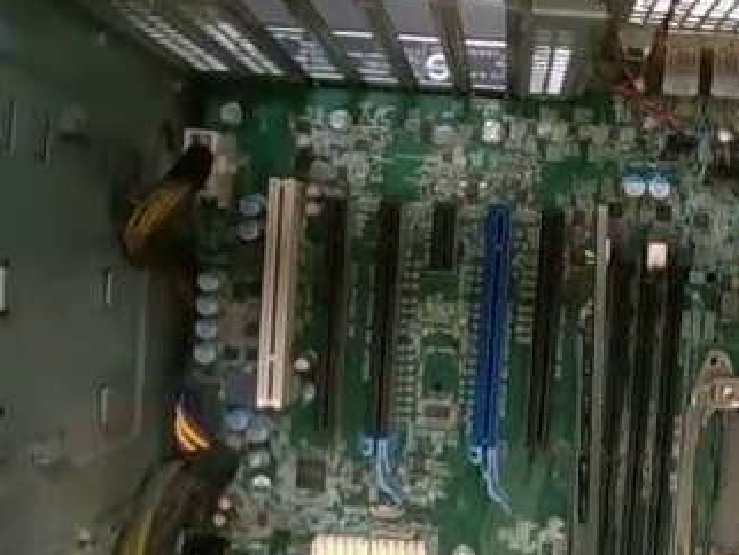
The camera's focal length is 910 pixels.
**From this vantage point, how far off is pixel (703, 223) (inches)?**
13.2

**From this vantage point, how far off is pixel (329, 106) (inches)?**
14.2

**From this vantage point, how far off is pixel (331, 122) (inches)?**
14.1

**From this vantage point, how far off is pixel (657, 209) (inches)?**
13.3

**From this vantage point, how far off is pixel (634, 446) (inches)?**
13.3

